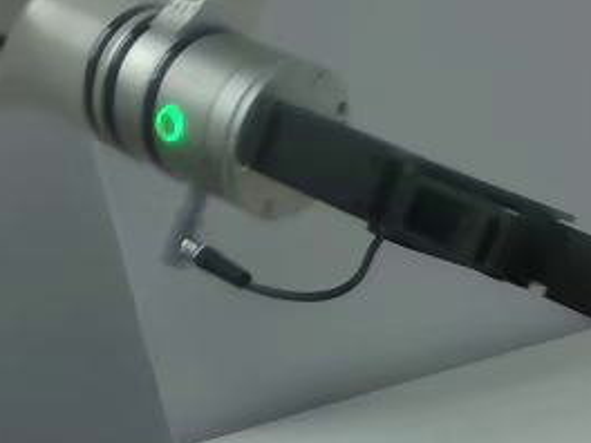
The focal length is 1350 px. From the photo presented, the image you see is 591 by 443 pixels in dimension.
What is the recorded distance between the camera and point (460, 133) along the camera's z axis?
88.0 centimetres

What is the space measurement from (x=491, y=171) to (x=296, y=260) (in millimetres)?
140

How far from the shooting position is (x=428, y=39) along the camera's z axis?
867 millimetres

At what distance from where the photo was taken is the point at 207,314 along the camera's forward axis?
867mm

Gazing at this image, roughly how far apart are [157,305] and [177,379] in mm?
51

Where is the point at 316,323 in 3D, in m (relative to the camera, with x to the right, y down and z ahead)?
(0.014, 0.066, 0.880)

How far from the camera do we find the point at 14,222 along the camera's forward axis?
121.7cm

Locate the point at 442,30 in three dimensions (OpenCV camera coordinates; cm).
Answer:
(9.2, -12.0, 86.7)

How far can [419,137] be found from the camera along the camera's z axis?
87.6 centimetres

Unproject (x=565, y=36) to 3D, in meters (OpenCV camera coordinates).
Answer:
(0.173, -0.118, 0.884)

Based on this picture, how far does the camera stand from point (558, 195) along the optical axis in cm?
90.1

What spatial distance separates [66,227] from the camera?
1225mm

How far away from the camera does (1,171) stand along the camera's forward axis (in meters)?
1.209

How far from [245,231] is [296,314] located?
6.5cm

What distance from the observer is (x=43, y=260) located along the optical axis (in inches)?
48.26

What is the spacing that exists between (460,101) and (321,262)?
0.136 m
